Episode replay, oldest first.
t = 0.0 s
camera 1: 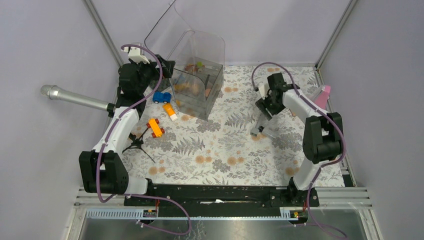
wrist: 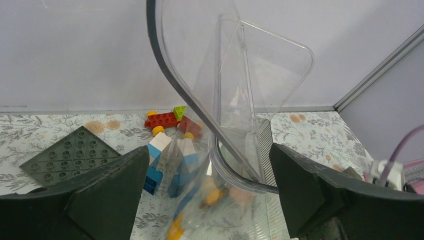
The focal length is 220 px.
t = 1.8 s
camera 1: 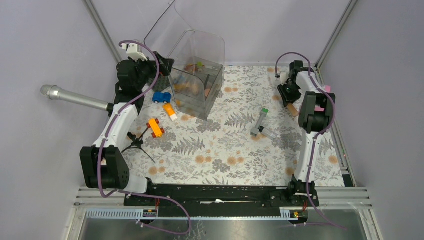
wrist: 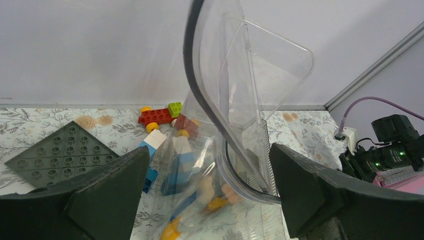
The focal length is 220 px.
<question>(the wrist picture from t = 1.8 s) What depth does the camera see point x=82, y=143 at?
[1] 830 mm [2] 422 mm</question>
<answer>[2]</answer>
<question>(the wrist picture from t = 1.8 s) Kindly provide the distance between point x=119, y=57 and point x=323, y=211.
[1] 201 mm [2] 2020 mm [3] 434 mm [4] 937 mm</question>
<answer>[3]</answer>
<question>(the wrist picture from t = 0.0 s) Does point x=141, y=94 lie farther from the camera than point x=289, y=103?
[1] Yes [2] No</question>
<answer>[2]</answer>
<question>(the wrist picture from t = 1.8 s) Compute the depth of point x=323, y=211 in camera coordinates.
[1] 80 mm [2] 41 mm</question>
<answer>[1]</answer>
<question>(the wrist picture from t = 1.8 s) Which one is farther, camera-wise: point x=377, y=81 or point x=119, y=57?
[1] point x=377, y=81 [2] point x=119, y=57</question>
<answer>[1]</answer>
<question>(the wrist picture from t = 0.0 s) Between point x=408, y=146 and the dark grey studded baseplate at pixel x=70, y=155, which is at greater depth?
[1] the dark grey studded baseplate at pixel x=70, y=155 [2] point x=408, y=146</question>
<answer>[2]</answer>
